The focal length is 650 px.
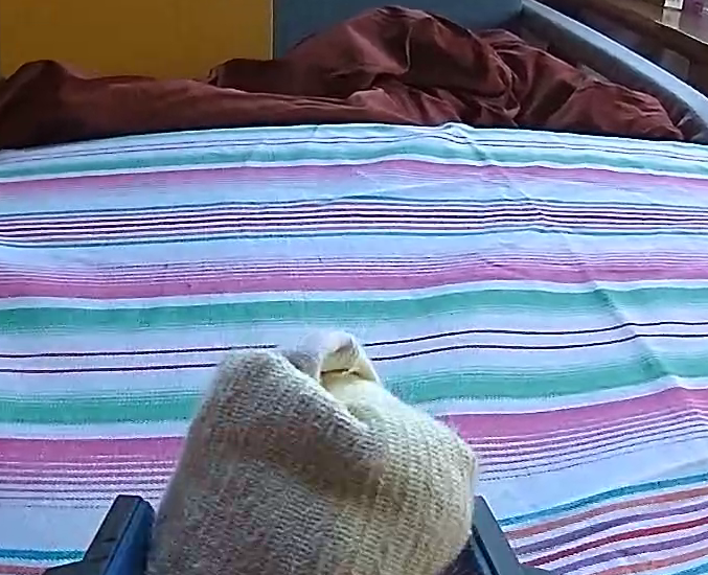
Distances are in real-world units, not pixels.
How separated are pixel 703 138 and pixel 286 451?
0.625m

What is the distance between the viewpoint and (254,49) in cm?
83.7

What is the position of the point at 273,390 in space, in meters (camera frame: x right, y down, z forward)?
(-0.013, 0.017, 0.104)

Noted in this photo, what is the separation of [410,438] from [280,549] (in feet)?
0.087

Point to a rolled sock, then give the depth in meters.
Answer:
(312, 571), 0.087 meters

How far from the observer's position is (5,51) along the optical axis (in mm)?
751

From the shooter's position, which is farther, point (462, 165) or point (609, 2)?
point (609, 2)

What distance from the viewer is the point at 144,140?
1.173 ft

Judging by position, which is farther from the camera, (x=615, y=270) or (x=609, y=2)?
(x=609, y=2)

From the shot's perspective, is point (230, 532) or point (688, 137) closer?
point (230, 532)

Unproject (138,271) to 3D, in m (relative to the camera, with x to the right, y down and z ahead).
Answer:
(-0.086, -0.007, 0.248)

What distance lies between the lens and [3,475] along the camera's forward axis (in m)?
0.157

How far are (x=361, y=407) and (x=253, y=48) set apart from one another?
2.700ft

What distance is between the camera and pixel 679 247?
31.2 centimetres

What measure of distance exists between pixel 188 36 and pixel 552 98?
1.597ft

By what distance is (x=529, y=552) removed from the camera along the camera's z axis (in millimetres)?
159

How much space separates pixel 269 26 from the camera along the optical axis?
0.827 metres

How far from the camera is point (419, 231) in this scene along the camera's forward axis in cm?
29.1

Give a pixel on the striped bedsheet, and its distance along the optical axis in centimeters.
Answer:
(510, 278), 26.8 centimeters
